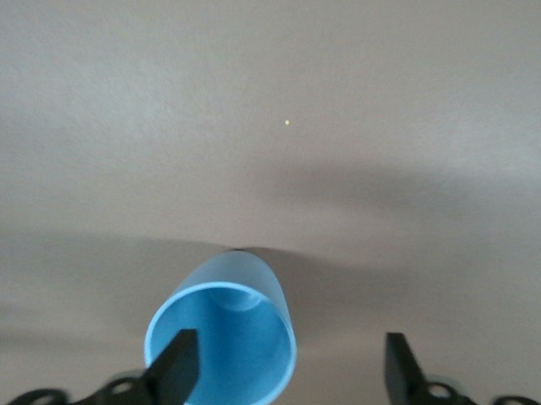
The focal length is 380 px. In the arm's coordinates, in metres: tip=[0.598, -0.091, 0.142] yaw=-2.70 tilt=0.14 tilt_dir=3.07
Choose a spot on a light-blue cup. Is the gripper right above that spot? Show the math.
Light-blue cup: pixel (230, 299)
Spot straight below the gripper: (288, 327)
Error right in the picture ~ -0.041 m
Error up in the picture ~ -0.024 m (measured in the arm's xy plane; from this camera angle, the point appears above the landing spot)
Picture right, in the arm's axes = (cos(yaw), sin(yaw)) = (cos(-2.70), sin(-2.70)) = (-0.904, -0.427)
Picture up, in the arm's axes = (-sin(yaw), cos(yaw)) = (0.427, -0.904)
Move = error right * picture right + error up * picture up = -0.041 * (-0.904, -0.427) + (-0.024) * (0.427, -0.904) = (0.027, 0.039) m
New position = tip + move = (0.598, -0.091) + (0.027, 0.039) = (0.625, -0.052) m
Length of the move = sqrt(0.027**2 + 0.039**2) = 0.047 m
Lined up (within 0.02 m)? 0.047 >= 0.02, so no
